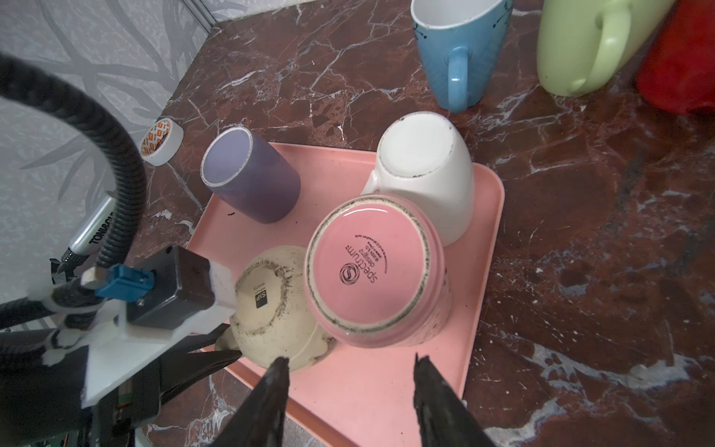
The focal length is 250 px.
<question>Working rightmost-first in the camera view, which should be grasped before the other, the pink mug located at 371,271 or the purple mug located at 248,181?</question>
<answer>the pink mug</answer>
<question>Someone says the purple mug located at 248,181 is nearer to the camera than the pink mug located at 371,271. Are they right?</question>
<answer>no</answer>
<question>If a laser pointer's dot moved from the pink mug located at 371,271 to the purple mug located at 248,181 on a screen displaying this picture, would it travel right or left?</question>
<answer>left</answer>
<question>If a loop walks image rows from top to bottom, which of the pink mug located at 371,271 or the white mug located at 422,155 does it hit last?</question>
<answer>the pink mug</answer>
<question>If the gripper's shell got scuffed by the white mug located at 422,155, which side, left or right in the camera's view, would the scuff most likely be on?</question>
<answer>right</answer>
<question>If the gripper slid straight sideways into the white mug located at 422,155, which side of the white mug located at 422,155, as the camera sees it, would take the hit, right or left?</question>
<answer>left</answer>
